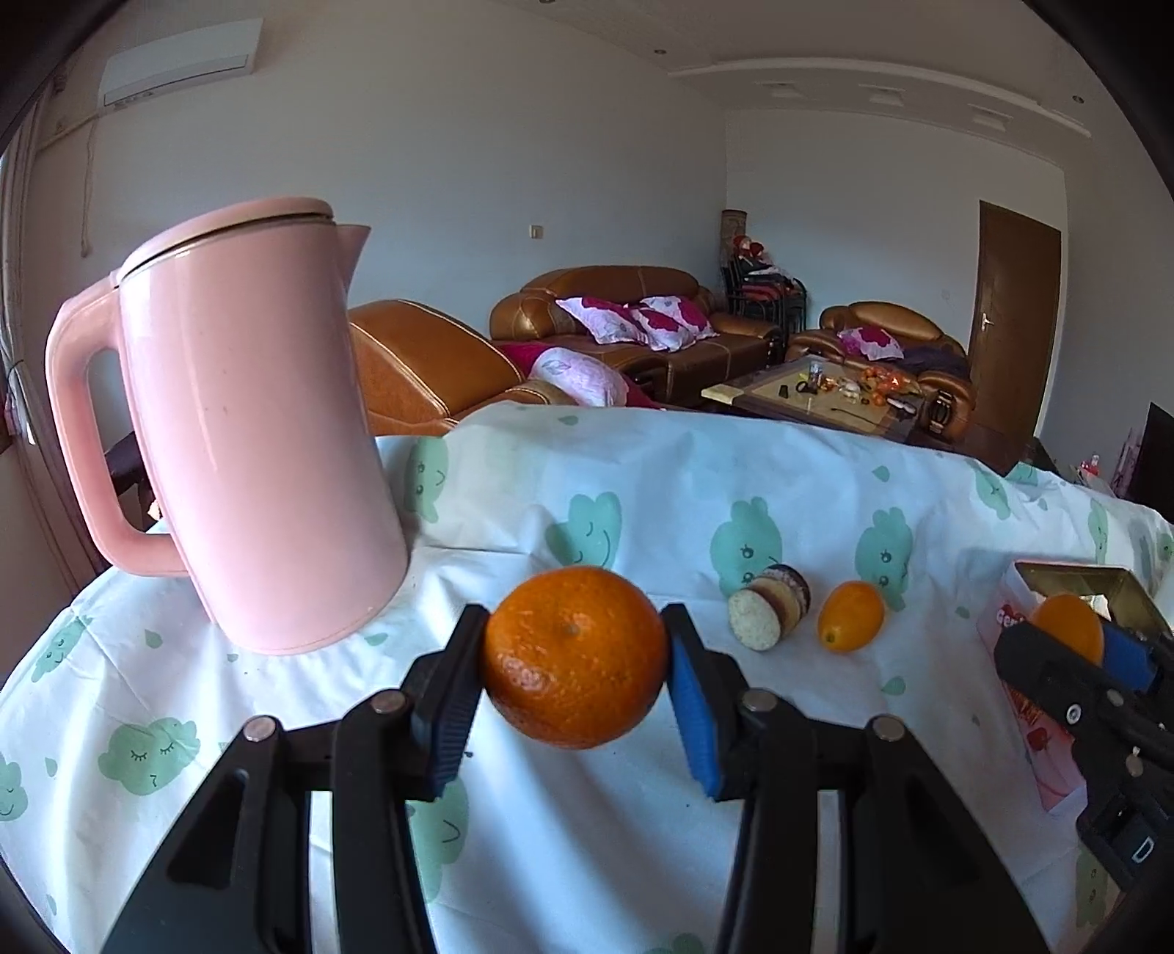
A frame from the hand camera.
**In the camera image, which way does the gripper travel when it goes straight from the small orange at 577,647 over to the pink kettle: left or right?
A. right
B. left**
B

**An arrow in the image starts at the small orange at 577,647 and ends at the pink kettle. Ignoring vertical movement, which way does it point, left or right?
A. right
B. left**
B

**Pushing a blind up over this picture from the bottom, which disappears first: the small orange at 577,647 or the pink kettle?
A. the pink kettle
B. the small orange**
B

